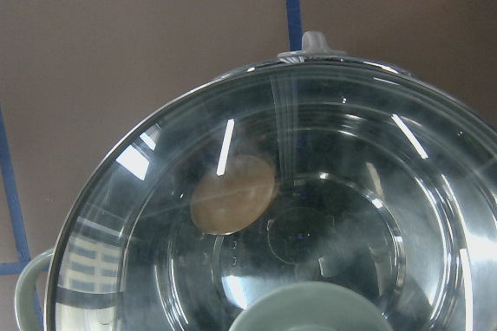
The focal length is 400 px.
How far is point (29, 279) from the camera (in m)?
0.20
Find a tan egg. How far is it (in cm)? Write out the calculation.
Position in the image: (228, 201)
Edge pixels: (193, 222), (272, 168)
Size in the image = √((272 − 193)² + (222 − 168)²) = 96 px
True size ≈ 5.8 cm
Distance = focal length × true size ÷ size in the image = 400 × 5.8 ÷ 96 = 24.2 cm
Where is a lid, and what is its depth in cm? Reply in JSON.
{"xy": [255, 216], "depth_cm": 24.7}
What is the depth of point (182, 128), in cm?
19.0
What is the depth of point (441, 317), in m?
0.25
